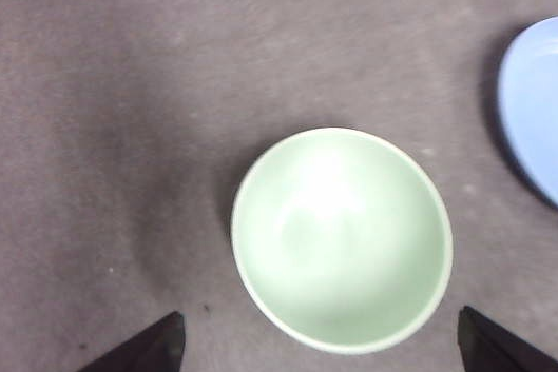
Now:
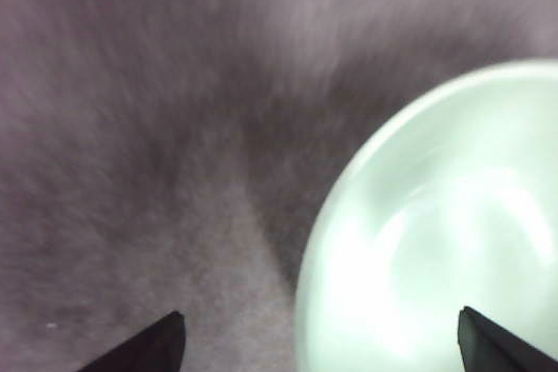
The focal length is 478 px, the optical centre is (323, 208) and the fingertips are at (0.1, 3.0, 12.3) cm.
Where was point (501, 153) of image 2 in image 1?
[336, 175]
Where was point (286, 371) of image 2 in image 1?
[234, 297]
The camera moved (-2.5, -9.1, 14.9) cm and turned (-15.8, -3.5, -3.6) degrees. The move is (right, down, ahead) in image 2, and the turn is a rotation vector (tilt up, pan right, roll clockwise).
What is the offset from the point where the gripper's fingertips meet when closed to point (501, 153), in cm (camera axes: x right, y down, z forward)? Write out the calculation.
In image 1: (336, 175)
Lens distortion: small
Corrected for the turn = (336, 175) rotated by (15.8, 3.5, 3.6) degrees = (374, 38)
Shift in x = 374 - 501 = -127 px
Pixels from centre = 374 - 323 = 51 px
Depth = (focal length * move right - pixels from centre * move ahead) / shift = (478 * (-2.5) - 51 * 14.9) / (-127) = (-1195 - 759.9) / (-127) = -1954.9 / (-127) = 15.4 cm
Right of the camera = (x - centre x) * depth / focal length = (501 - 323) * 15.4 / 478 = 5.7 cm
Down from the camera = (y - centre y) * depth / focal length = (153 - 208) * 15.4 / 478 = -1.8 cm
From the fingertips = (right, down, depth) - fingertips = (5.7, -1.8, 15.4) - (0.1, 3.0, 12.3) = (5.6, -4.8, 3.1) cm
Between the fingers? no
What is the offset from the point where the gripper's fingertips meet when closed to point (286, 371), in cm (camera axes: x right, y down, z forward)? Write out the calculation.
In image 1: (234, 297)
Lens distortion: small
Corrected for the turn = (234, 297) rotated by (15.8, 3.5, 3.6) degrees = (264, 159)
Shift in y = 159 - 371 = -212 px
Pixels from centre = 159 - 208 = -49 px
Depth = (focal length * move down - pixels from centre * move ahead) / shift = (478 * (-9.1) - (-49) * 14.9) / (-212) = (-4349.8 - (-730.1)) / (-212) = -3619.7 / (-212) = 17.1 cm
Right of the camera = (x - centre x) * depth / focal length = (286 - 323) * 17.1 / 478 = -1.3 cm
Down from the camera = (y - centre y) * depth / focal length = (371 - 208) * 17.1 / 478 = 5.8 cm
From the fingertips = (right, down, depth) - fingertips = (-1.3, 5.8, 17.1) - (0.1, 3.0, 12.3) = (-1.4, 2.8, 4.8) cm
Between the fingers? no
